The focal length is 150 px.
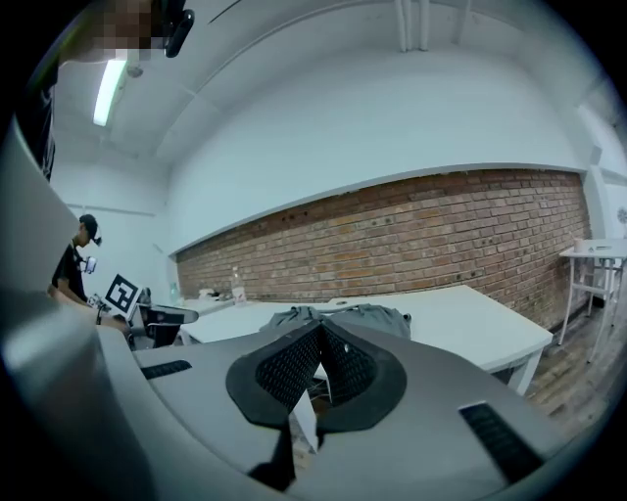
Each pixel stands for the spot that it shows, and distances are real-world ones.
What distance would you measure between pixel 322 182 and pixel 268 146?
0.616 m

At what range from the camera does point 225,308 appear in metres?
1.015

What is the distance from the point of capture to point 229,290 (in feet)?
4.440

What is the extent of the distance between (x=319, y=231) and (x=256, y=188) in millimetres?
603

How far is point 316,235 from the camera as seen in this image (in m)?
1.022

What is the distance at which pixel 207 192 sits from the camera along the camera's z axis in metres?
1.306

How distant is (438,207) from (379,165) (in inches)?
17.45

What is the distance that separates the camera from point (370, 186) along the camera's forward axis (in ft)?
2.922

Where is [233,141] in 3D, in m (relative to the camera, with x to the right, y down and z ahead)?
(-0.887, -1.109, 1.175)

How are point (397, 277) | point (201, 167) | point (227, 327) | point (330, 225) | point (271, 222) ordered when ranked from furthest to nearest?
1. point (201, 167)
2. point (271, 222)
3. point (330, 225)
4. point (397, 277)
5. point (227, 327)

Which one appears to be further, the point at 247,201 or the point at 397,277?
the point at 247,201

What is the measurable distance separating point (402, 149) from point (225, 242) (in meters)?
1.681

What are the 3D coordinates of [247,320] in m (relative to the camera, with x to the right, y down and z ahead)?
(-0.418, 0.401, 0.745)

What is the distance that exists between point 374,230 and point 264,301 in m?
1.046

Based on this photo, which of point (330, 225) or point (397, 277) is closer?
point (397, 277)

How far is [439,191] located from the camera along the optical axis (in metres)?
0.739

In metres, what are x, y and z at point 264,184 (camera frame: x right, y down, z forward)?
(-0.424, -0.492, 1.012)

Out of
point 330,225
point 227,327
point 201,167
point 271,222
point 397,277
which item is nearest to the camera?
point 227,327

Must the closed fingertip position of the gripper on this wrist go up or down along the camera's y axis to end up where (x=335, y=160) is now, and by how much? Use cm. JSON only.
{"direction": "up", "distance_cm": 60.1}

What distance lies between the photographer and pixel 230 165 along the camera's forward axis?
1.167 m

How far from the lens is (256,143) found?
1.055 m

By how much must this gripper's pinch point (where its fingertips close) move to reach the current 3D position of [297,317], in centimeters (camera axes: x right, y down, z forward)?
(-8.2, 20.3, 42.1)

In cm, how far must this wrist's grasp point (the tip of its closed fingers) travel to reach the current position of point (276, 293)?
113.0

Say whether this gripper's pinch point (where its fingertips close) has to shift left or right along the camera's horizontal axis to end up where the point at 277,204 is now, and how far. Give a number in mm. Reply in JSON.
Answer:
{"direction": "left", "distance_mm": 288}

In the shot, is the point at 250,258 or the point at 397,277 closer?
the point at 397,277

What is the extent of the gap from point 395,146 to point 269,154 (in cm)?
89.1

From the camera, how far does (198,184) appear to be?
4.591 feet
